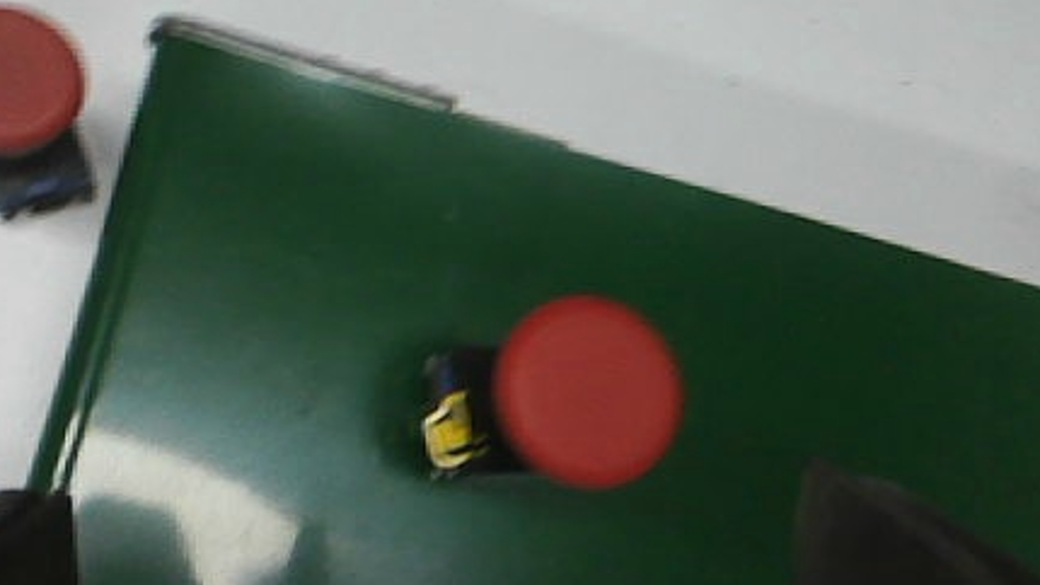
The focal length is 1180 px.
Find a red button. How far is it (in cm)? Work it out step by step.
Pixel: (586, 383)
Edge pixels: (520, 323), (656, 460)
Apparent size = √((656 - 520)² + (460 - 323)²) = 193 px
Actual size ≈ 3.4 cm
Depth = focal length · actual size / apparent size = 1180 · 3.4 / 193 = 20.8 cm
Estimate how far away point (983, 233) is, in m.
0.42
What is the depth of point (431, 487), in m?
0.29
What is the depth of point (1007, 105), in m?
0.44
